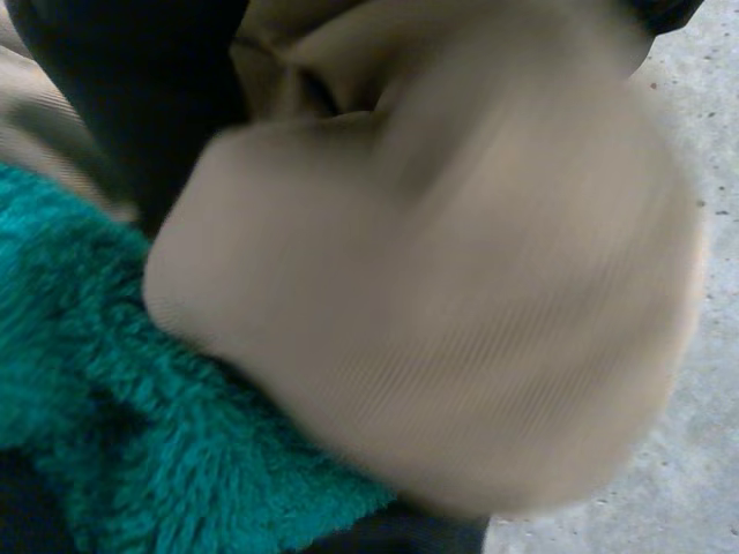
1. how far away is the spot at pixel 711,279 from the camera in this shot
43.8 cm.
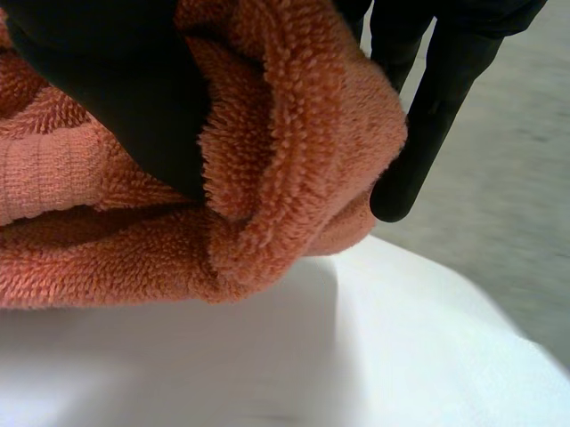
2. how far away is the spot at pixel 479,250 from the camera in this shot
50.4 cm.
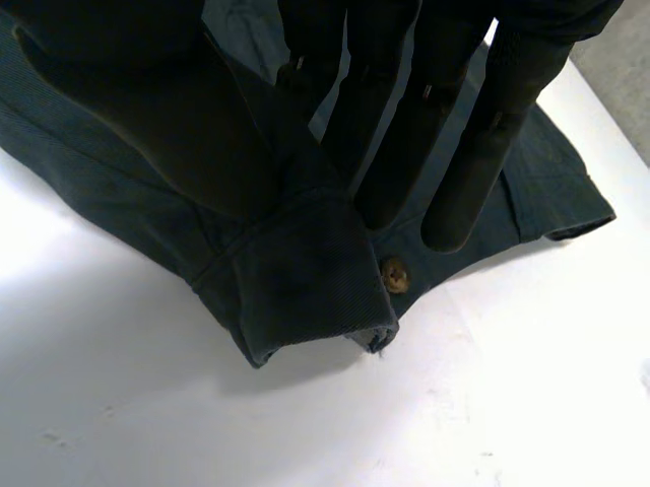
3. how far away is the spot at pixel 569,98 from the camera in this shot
52.8 cm.
